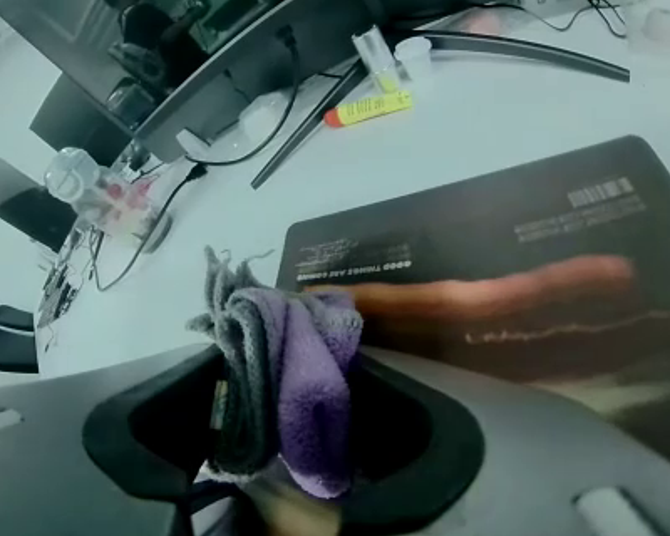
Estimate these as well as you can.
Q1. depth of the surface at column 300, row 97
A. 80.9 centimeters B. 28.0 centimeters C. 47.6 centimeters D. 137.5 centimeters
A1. B

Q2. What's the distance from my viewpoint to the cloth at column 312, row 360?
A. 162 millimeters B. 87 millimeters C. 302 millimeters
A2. B

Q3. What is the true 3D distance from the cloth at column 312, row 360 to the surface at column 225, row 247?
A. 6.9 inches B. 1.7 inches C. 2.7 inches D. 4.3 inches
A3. A

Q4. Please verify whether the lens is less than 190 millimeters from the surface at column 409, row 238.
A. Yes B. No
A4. A

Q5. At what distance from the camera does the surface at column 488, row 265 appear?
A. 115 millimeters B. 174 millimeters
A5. A

